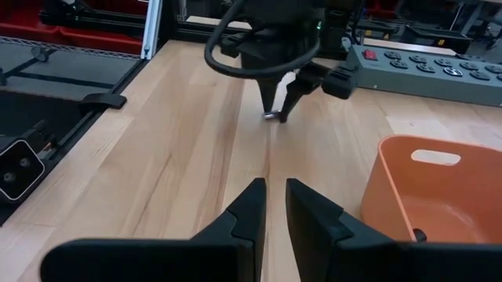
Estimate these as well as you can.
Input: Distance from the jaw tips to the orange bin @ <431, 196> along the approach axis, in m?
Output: 0.132 meters.
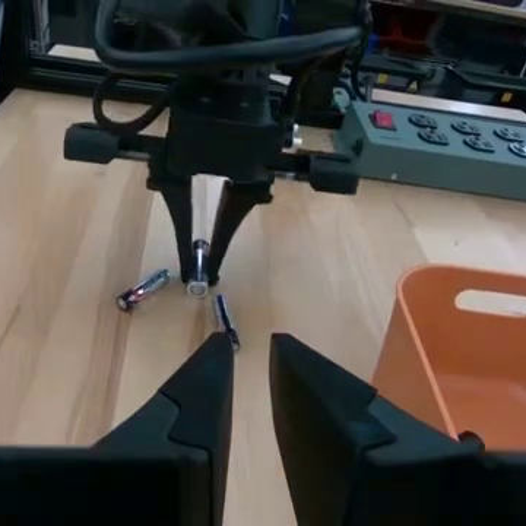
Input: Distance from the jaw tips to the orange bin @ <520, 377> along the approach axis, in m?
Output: 0.140 meters.
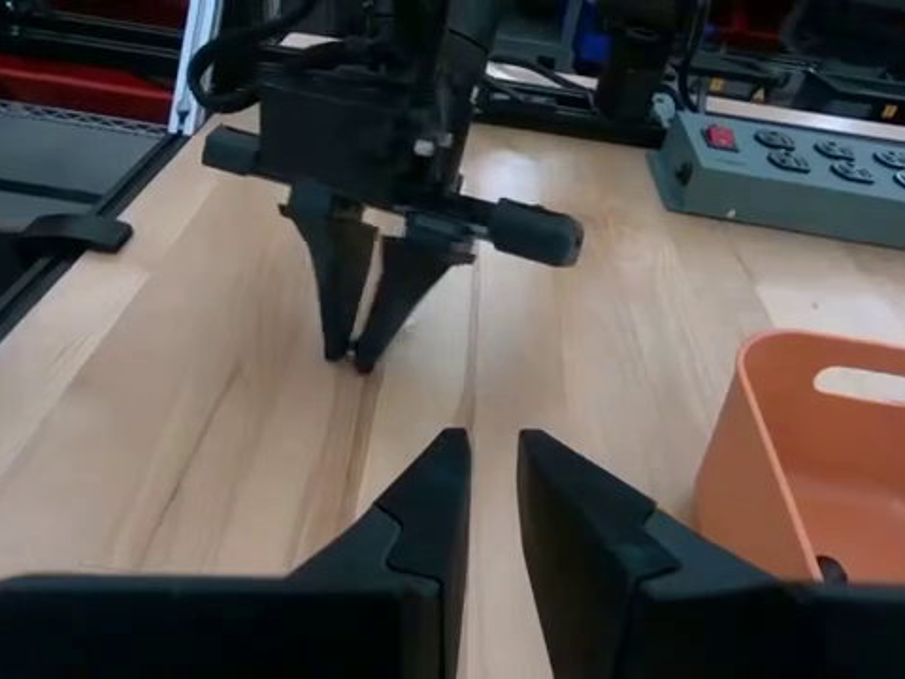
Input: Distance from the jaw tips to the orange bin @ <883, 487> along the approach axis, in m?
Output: 0.131 meters.
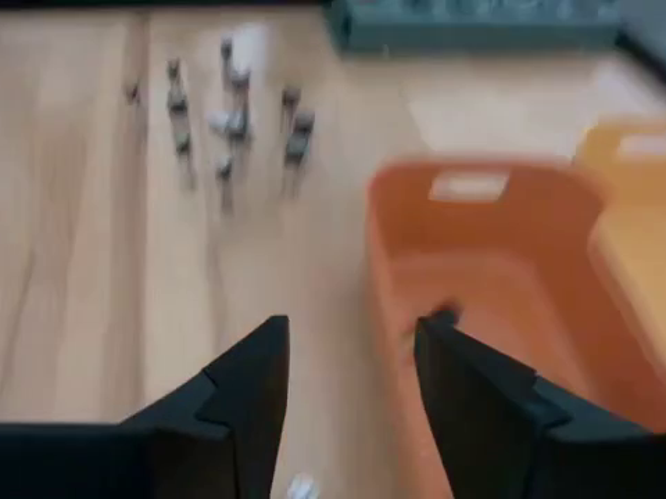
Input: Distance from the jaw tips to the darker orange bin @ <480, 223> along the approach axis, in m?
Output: 0.188 meters.
